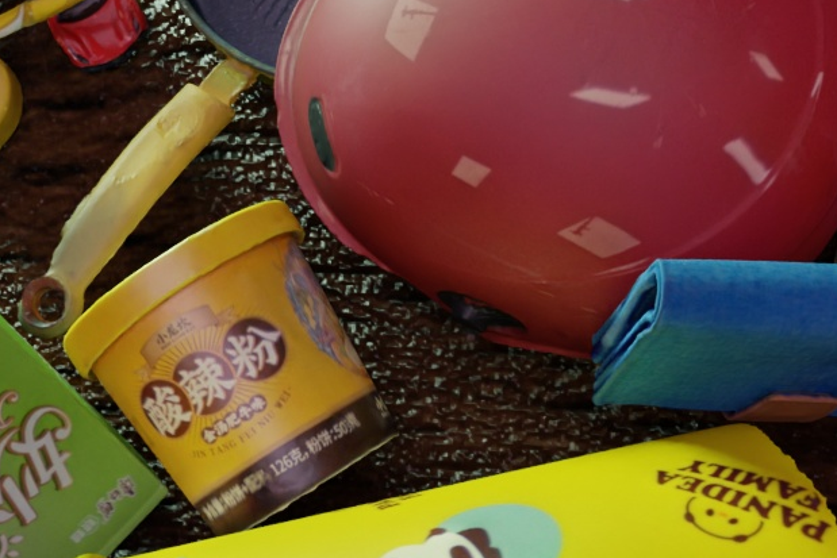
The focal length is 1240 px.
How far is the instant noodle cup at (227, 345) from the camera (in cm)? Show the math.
Edges: (159, 256), (311, 491)
True size: about 12.4 cm
Size in pixels = sqrt((311 - 159)^2 + (491 - 256)^2) = 280 px
Distance from the camera = focal length * true size / size in pixels = 1240 * 12.4 / 280 = 54.9 cm
